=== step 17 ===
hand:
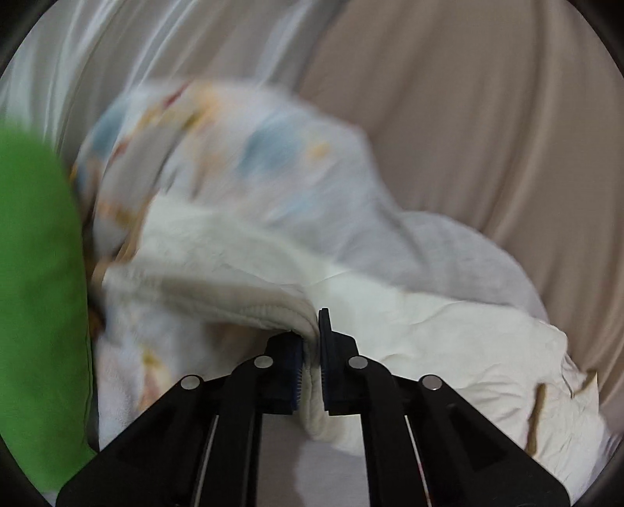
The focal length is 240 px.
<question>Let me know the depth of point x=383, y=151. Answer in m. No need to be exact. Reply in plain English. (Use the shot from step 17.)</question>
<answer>0.39 metres, roughly.</answer>
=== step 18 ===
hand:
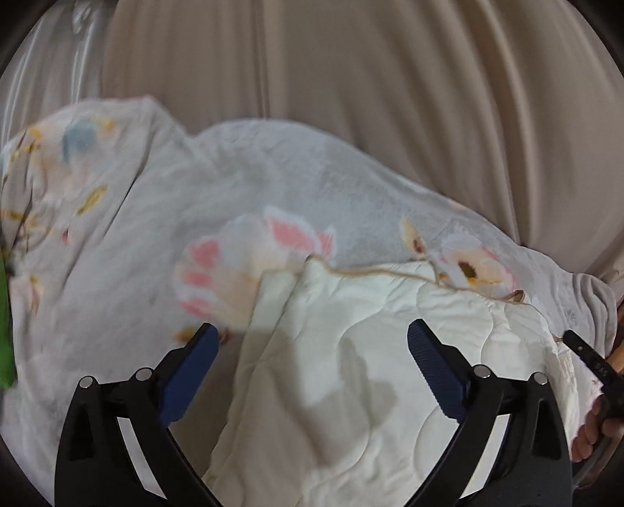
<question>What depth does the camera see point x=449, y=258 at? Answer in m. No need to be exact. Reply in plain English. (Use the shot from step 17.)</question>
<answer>Around 0.28 metres.</answer>
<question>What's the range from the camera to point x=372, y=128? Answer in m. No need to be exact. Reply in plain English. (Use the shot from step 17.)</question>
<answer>It's about 0.38 metres away.</answer>
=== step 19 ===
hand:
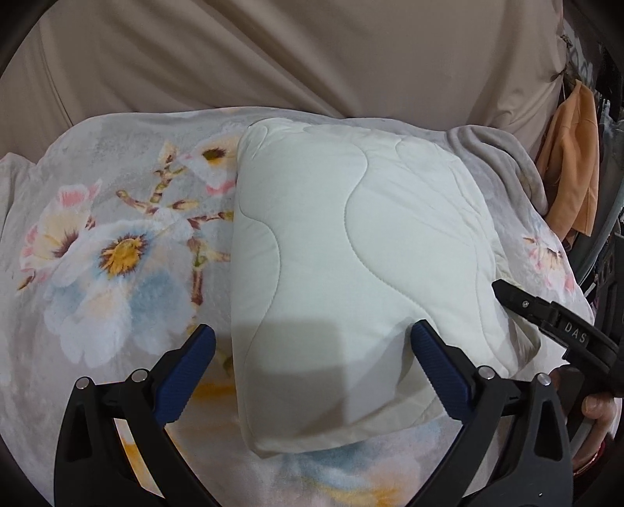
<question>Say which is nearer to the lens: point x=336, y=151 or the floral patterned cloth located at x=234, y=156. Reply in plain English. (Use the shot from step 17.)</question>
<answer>The floral patterned cloth located at x=234, y=156, I think.</answer>
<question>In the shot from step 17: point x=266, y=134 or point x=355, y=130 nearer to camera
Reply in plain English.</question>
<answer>That would be point x=266, y=134.</answer>
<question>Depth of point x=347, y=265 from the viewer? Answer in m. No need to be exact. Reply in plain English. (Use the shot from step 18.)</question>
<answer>About 0.29 metres.</answer>
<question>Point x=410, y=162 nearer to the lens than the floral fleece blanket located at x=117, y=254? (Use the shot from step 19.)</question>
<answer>Yes</answer>
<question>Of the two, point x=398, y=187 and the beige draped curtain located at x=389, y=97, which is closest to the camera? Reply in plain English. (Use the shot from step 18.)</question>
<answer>The beige draped curtain located at x=389, y=97 is in front.</answer>
